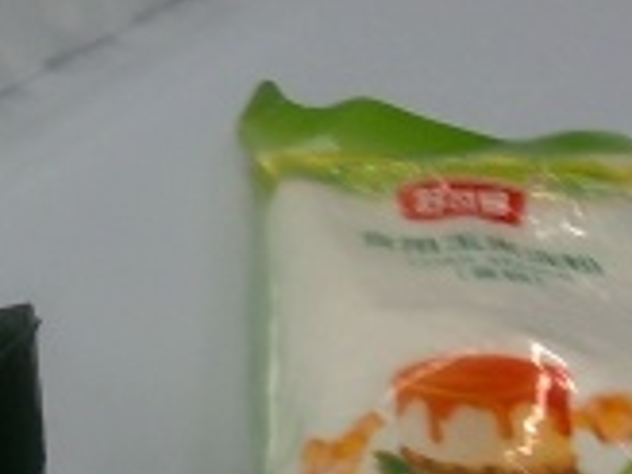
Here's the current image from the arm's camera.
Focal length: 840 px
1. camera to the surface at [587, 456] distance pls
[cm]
Estimated at 18.1 cm.
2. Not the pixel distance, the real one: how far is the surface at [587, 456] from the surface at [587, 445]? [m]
They're about 0.003 m apart.
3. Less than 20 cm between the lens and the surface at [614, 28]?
no
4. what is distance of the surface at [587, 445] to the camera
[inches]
7.2 in.
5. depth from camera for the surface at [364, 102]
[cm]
Its depth is about 31.3 cm.
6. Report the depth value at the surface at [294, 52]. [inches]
It's 14.5 in away.
